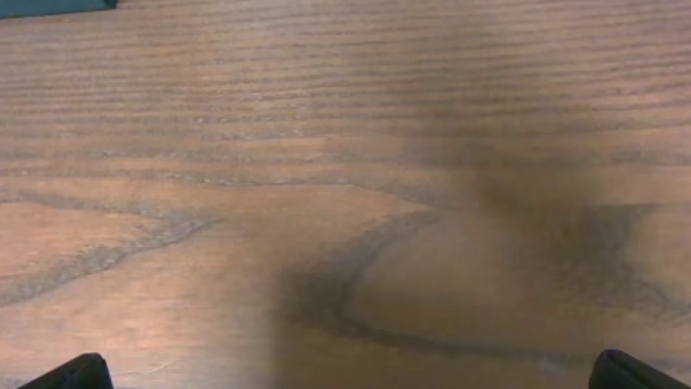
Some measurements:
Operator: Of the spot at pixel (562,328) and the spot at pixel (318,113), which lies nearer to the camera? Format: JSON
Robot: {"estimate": "spot at pixel (562,328)"}
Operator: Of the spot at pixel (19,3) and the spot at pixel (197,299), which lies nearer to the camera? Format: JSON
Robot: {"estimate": "spot at pixel (197,299)"}
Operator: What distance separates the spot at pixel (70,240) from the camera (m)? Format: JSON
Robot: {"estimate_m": 0.182}
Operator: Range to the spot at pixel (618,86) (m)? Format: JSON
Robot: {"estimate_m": 0.197}
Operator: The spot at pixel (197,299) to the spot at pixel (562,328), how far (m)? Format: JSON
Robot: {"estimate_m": 0.124}
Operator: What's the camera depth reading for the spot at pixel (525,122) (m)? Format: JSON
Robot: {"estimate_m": 0.192}
